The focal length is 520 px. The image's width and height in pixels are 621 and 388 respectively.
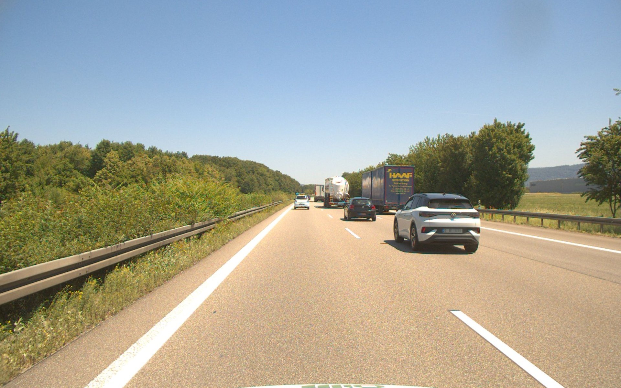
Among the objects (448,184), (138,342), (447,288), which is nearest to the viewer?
(138,342)

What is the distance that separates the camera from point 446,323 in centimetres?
643

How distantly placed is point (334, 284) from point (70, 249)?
4.29 meters

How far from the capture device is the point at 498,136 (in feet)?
165

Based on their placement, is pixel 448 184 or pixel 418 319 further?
pixel 448 184

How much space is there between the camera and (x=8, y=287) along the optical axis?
5370 mm

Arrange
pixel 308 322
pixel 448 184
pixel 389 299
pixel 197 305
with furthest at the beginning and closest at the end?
pixel 448 184
pixel 389 299
pixel 197 305
pixel 308 322

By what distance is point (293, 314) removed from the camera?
682cm

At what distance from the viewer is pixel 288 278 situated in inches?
379

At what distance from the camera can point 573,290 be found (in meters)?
8.78

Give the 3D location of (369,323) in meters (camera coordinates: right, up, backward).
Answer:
(0.66, -1.54, -6.37)

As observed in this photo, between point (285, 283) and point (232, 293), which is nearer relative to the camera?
point (232, 293)

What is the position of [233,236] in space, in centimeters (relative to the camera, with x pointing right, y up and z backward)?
(-285, -151, -1801)

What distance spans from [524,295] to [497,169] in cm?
4374

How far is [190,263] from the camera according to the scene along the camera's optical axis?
11143mm

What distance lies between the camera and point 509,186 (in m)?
49.7

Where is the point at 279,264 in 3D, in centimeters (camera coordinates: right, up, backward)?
(-79, -156, -1153)

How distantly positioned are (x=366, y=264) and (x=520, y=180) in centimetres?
4298

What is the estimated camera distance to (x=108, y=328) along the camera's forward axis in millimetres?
5935

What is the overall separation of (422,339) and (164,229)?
7190 mm

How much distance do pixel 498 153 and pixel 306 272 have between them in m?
43.0

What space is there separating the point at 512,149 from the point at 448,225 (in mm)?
37419

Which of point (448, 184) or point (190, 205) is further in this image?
point (448, 184)
